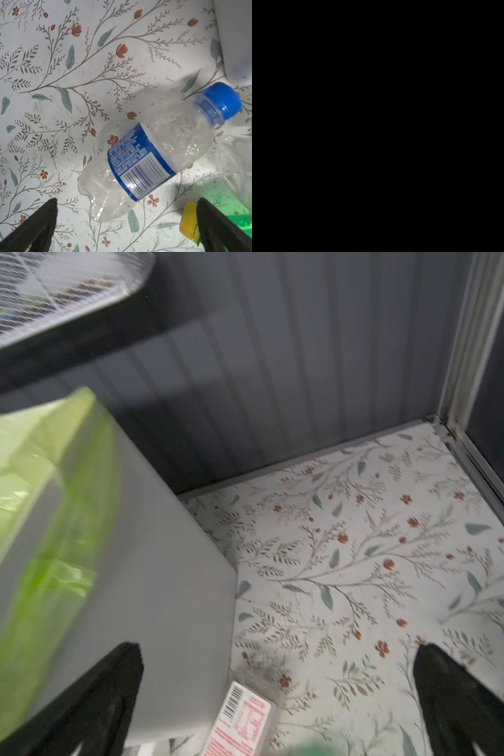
<question>Distance and direction, both horizontal and vertical, from the gripper's aim to the box at x=240, y=719 in metres? Leave out the unit. Use signs: + is right and down.</question>
<answer>(-0.038, 0.254)</answer>
<question>Compute the depth of the box at x=240, y=719 in camera coordinates. [metres] Leave out the unit.</question>
<answer>0.309</answer>
